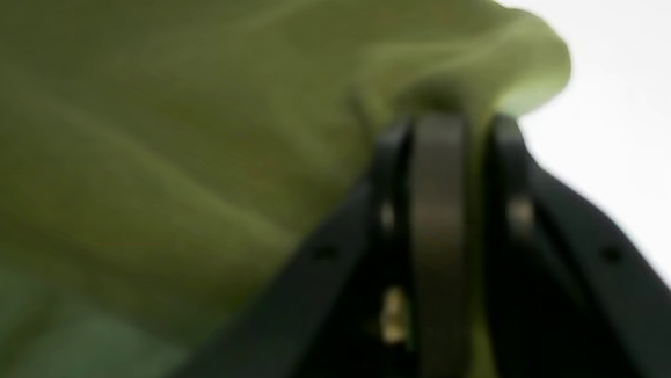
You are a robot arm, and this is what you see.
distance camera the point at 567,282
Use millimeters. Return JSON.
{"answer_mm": 78}

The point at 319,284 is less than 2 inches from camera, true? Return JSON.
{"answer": false}

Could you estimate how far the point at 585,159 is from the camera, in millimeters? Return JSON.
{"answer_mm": 219}

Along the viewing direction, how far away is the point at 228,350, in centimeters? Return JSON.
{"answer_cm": 7.1}

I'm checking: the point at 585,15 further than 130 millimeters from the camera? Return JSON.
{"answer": true}

